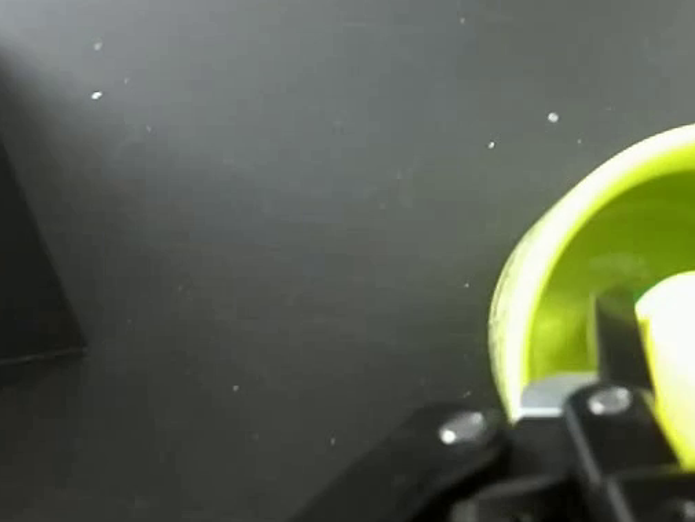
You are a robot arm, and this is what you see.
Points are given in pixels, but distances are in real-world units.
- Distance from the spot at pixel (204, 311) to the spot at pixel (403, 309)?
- 53 mm.
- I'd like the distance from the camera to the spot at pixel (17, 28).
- 288 mm.
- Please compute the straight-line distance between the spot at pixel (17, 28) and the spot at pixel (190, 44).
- 44 mm.
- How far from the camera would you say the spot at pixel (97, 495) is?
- 284 mm.
